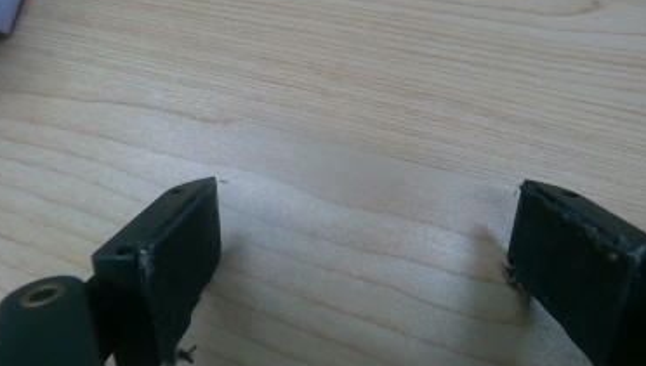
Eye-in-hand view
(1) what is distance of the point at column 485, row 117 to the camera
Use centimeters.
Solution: 12 centimeters
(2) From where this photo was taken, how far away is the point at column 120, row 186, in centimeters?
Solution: 11 centimeters
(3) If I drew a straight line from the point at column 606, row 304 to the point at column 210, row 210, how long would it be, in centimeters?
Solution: 8 centimeters
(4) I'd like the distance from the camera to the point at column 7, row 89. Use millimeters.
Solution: 132 millimeters
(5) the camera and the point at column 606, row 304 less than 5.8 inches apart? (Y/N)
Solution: Y
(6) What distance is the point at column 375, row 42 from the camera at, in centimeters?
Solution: 14 centimeters
